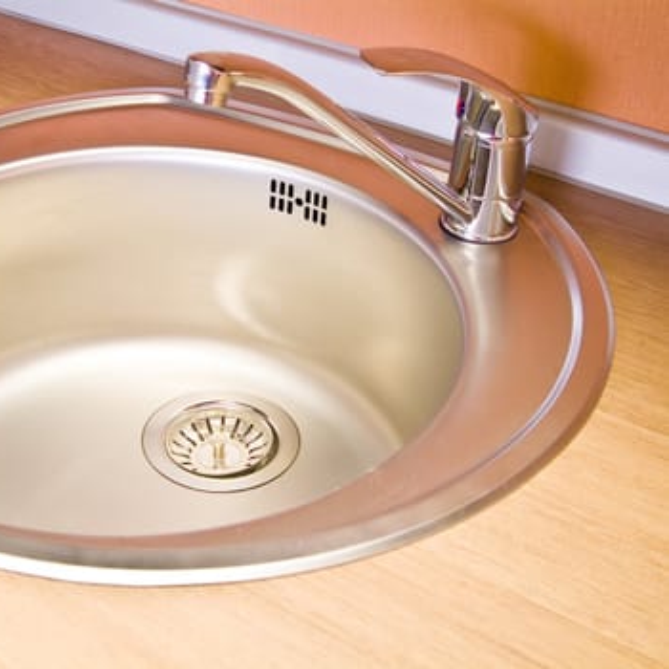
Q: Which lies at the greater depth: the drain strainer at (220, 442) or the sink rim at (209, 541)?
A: the drain strainer
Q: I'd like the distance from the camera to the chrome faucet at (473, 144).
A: 114 cm
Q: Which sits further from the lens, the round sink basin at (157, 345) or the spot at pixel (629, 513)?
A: the round sink basin at (157, 345)
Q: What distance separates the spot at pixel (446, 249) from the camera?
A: 118 cm
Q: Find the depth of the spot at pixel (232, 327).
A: 135 cm
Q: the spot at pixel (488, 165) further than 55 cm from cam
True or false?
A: true
